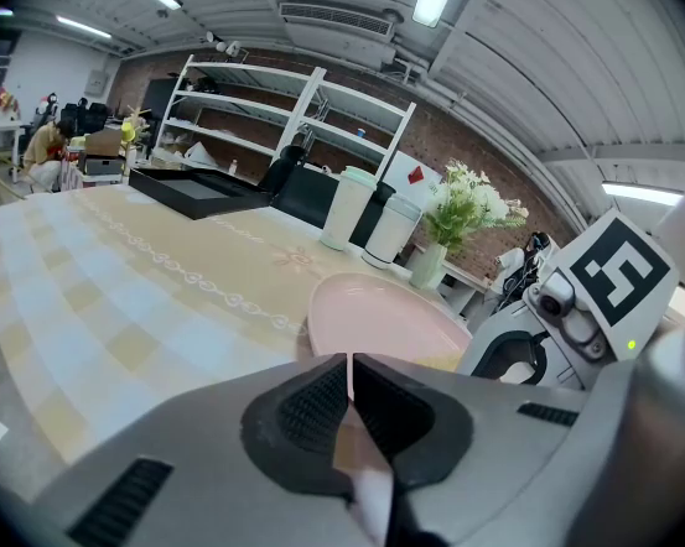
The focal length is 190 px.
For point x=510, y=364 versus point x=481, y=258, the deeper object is point x=481, y=258.
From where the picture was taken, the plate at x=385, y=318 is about twenty-five centimetres away.
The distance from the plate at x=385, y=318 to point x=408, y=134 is two hundred fifty-seven centimetres.
